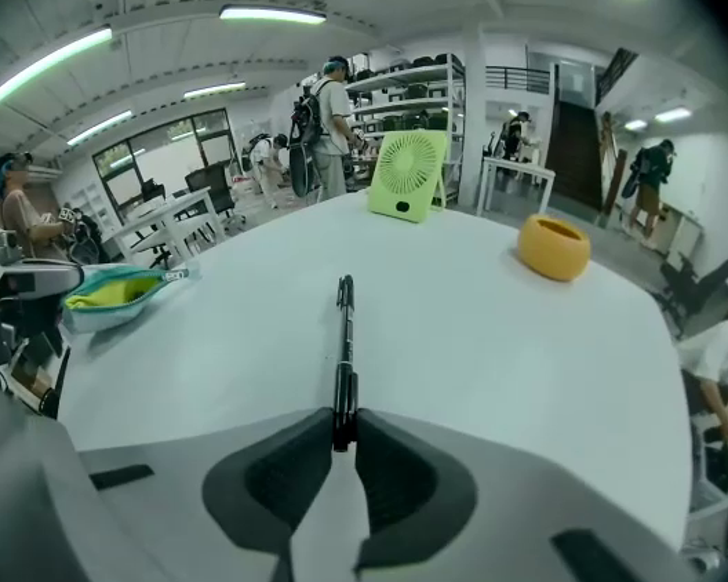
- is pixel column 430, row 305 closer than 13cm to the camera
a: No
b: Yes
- a
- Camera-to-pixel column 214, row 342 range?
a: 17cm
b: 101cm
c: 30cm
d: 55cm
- a
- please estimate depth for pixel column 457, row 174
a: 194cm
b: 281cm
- b
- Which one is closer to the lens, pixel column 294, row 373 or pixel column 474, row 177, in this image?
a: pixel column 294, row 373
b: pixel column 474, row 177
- a
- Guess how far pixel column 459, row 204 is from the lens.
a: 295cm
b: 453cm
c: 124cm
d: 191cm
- a
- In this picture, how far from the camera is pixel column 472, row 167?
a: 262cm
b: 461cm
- a
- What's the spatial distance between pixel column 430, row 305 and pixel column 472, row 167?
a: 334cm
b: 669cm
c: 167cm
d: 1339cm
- a
